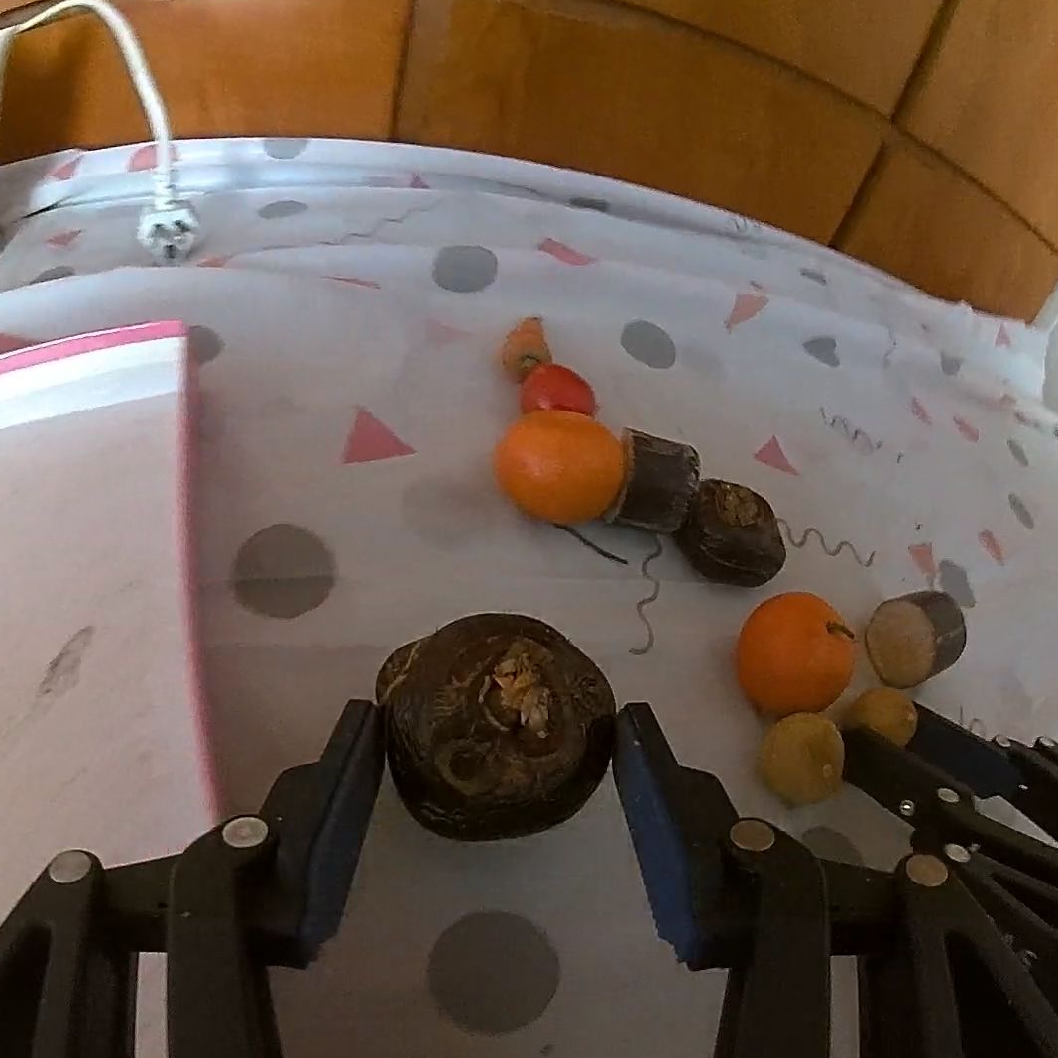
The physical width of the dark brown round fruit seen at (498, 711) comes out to 0.044 m.
